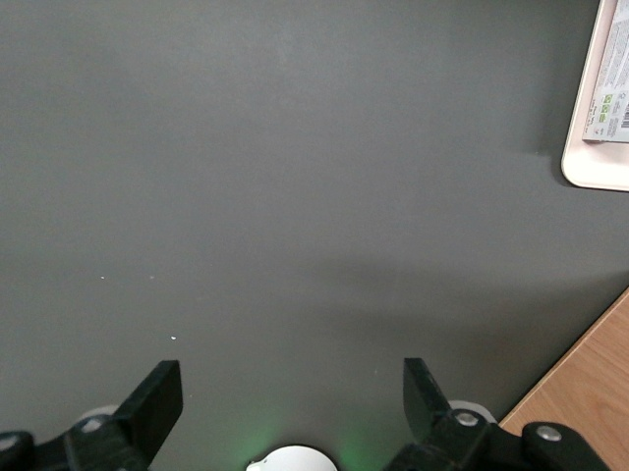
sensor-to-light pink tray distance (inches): 20
